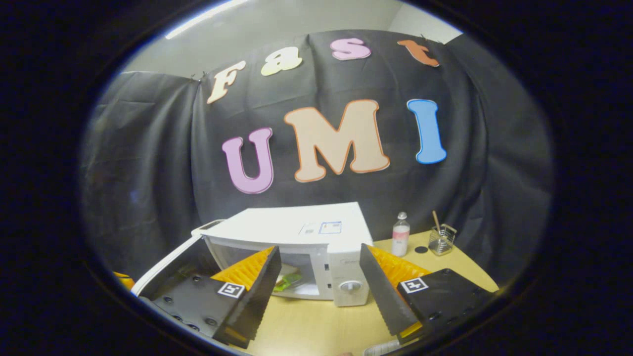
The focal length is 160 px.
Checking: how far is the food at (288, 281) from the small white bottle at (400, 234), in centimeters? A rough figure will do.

approximately 38 centimeters

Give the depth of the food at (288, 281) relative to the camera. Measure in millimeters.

approximately 353 millimeters

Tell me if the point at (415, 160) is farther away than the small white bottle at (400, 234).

yes

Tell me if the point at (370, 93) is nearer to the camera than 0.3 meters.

no

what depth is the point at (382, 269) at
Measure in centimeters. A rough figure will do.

approximately 9 centimeters

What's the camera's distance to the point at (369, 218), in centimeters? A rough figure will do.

approximately 59 centimeters

